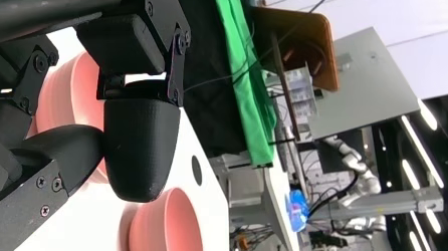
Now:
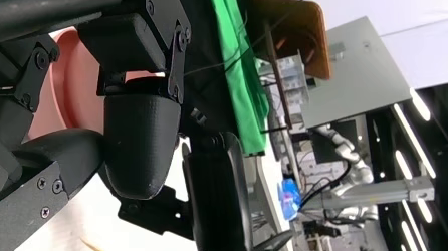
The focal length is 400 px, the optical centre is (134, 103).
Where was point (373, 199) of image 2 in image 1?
[380, 210]
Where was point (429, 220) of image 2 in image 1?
[438, 231]
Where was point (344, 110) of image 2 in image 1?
[351, 123]
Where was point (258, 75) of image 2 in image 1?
[265, 87]
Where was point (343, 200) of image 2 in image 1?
[350, 210]
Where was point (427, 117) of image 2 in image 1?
[434, 127]
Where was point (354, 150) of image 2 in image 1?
[361, 160]
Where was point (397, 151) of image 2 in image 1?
[404, 160]
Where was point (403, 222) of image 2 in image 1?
[411, 233]
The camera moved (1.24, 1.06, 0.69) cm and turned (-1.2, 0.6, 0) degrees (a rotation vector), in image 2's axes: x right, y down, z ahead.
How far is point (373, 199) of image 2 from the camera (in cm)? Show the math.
Same point in image 1: (380, 210)
Lens distortion: small
Corrected for the turn = (380, 210) rotated by (1.2, -0.6, 0) degrees = (373, 200)
Shift in y = 200 - 199 = 1 px, too small to triangulate
Depth by eye ≈ 253.8 cm
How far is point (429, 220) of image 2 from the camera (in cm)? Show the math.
Same point in image 1: (438, 231)
Lens distortion: too large to triangulate
Depth by eye ≈ 365.8 cm
